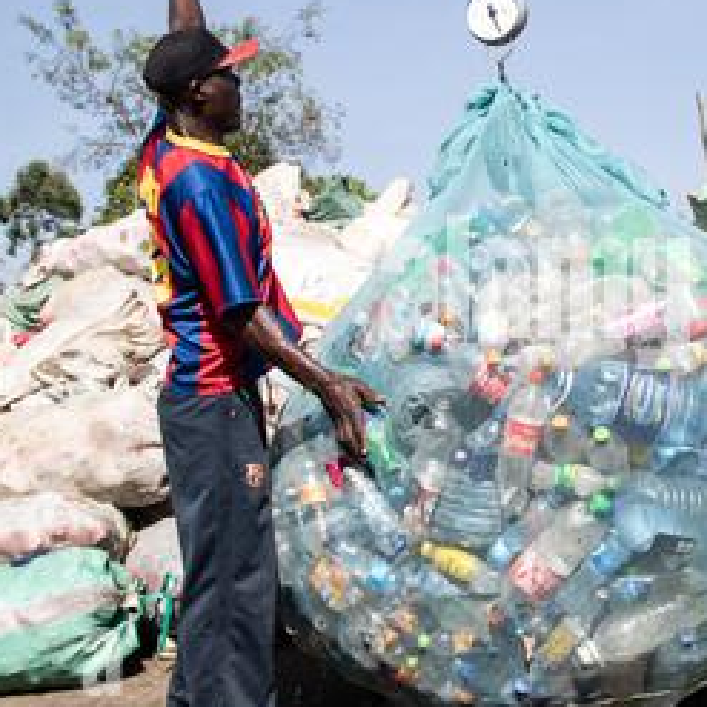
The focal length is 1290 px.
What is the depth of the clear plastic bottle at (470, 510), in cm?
274.6
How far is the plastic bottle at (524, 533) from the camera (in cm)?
274.0
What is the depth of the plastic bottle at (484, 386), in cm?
283.4
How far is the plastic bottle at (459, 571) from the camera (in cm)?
273.0
